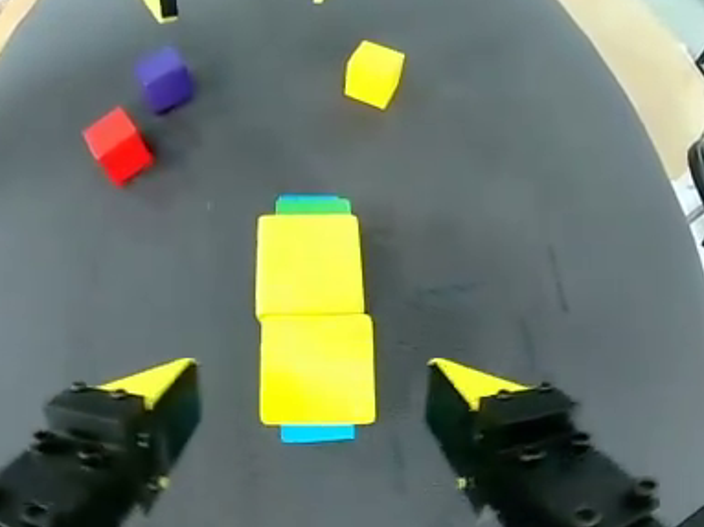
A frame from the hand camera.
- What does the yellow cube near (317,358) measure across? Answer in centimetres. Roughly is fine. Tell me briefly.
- Best guess: 3 centimeters.
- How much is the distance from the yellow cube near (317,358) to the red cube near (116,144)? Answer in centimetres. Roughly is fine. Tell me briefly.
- Somewhere around 18 centimeters.
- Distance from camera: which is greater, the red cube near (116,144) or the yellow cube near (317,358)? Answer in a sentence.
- The farther one is the red cube.
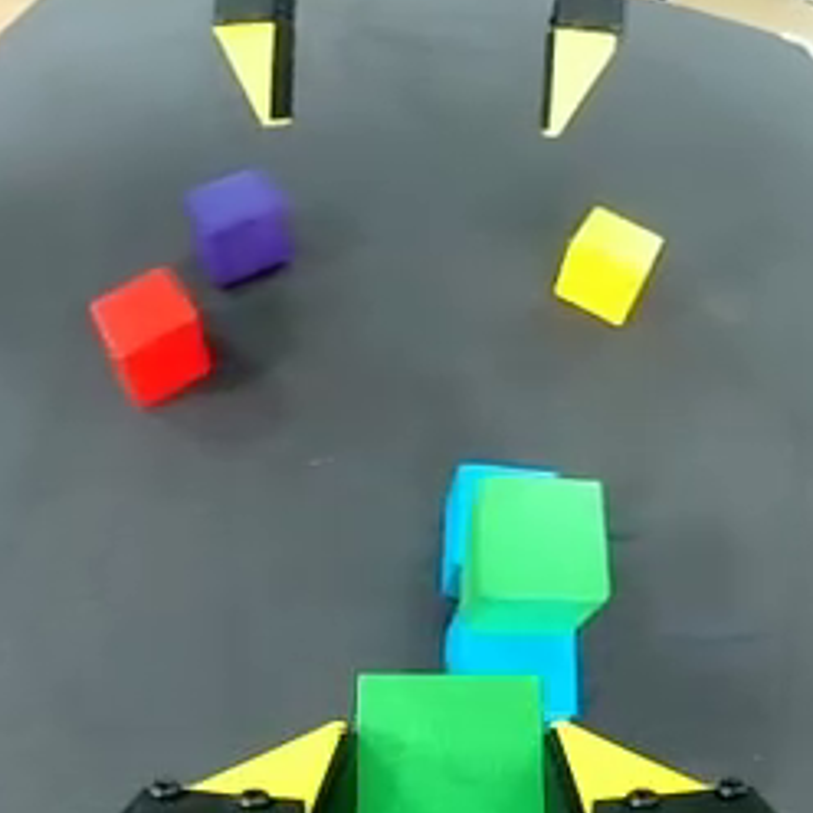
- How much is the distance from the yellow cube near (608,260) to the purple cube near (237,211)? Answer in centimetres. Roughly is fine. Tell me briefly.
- Somewhere around 14 centimeters.
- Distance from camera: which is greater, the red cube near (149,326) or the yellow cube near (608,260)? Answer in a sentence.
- The farther one is the yellow cube.
